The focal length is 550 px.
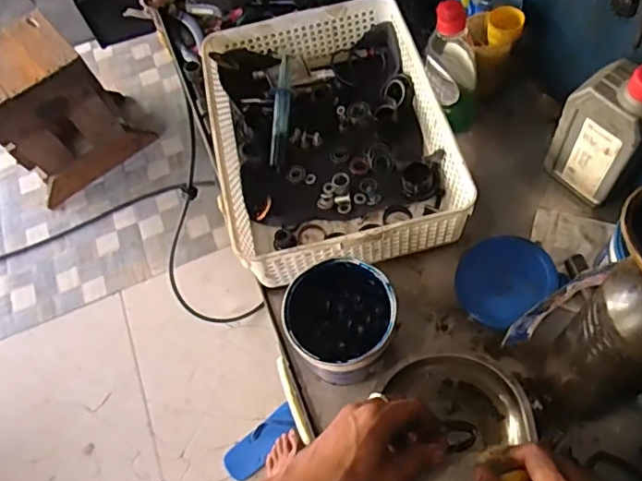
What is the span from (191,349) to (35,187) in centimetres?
78.3

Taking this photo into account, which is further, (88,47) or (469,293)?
(88,47)

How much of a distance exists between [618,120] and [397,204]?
0.801ft

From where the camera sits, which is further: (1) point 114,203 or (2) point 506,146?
(1) point 114,203

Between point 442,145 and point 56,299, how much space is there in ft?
4.54

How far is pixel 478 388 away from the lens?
1.753ft

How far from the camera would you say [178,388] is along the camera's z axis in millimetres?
1473

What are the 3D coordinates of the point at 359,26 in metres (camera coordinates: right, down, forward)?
(0.051, -0.275, 0.705)

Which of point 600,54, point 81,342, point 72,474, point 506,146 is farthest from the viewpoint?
point 81,342

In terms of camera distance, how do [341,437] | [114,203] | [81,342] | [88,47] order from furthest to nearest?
[88,47] → [114,203] → [81,342] → [341,437]

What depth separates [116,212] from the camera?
5.614ft

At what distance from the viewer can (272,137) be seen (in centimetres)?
66.4

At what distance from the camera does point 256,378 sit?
1.46 meters

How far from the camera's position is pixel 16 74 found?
57.81 inches

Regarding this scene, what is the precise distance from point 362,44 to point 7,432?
1.38 m

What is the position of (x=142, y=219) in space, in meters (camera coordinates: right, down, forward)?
(-0.526, -0.063, 1.692)

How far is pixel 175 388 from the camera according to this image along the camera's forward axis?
147.9cm

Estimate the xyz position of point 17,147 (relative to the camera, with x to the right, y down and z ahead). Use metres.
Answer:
(-0.830, -0.257, 1.591)

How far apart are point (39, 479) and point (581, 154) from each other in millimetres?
1467

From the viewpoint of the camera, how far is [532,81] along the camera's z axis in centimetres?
67.5

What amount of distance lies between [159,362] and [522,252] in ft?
3.85

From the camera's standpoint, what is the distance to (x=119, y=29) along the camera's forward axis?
1143 millimetres

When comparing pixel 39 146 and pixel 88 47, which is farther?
pixel 88 47
